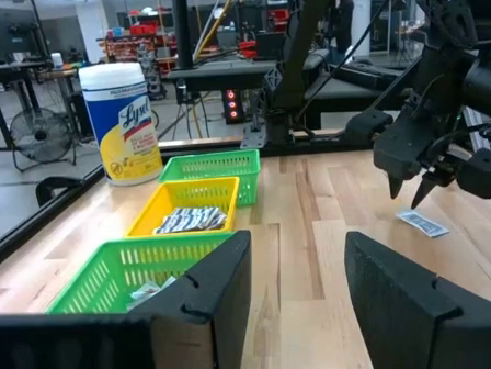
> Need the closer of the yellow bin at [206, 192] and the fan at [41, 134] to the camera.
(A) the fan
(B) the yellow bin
(B) the yellow bin
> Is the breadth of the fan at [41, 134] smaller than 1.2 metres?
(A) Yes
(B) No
(A) Yes
